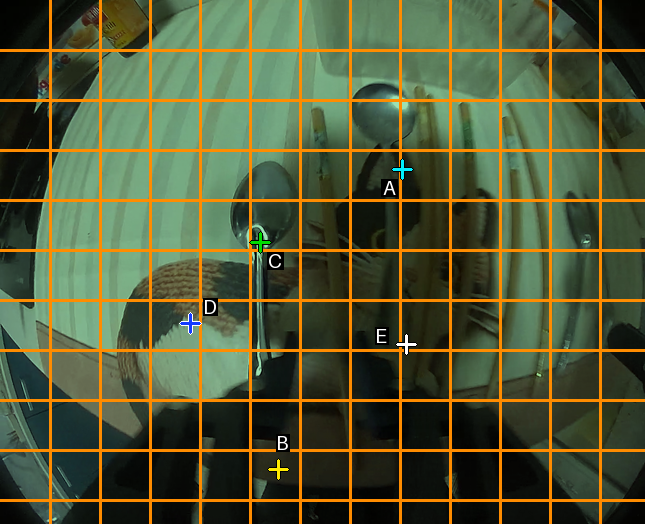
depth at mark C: 5 inches.
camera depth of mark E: 5 inches.
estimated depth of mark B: 5 inches.
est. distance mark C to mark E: 4 inches.
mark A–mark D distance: 6 inches.
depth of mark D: 5 inches.
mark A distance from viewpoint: 5 inches.
